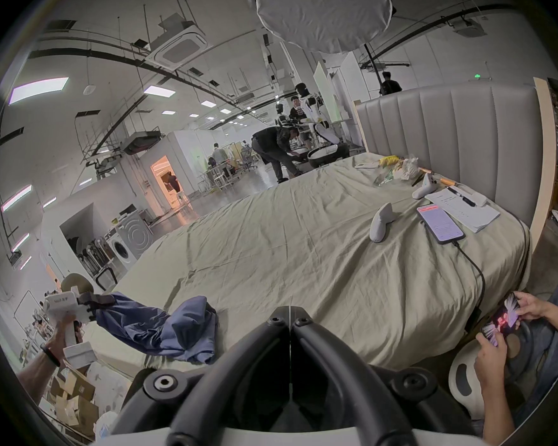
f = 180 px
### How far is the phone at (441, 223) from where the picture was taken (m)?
0.327 meters, roughly.

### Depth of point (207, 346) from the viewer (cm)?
29.9 centimeters or so.

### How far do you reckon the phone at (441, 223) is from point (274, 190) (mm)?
My estimate is 924 millimeters.

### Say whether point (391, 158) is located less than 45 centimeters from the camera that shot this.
no

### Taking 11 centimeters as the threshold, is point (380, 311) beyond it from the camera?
yes

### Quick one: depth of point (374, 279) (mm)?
Somewhere near 312 millimeters.

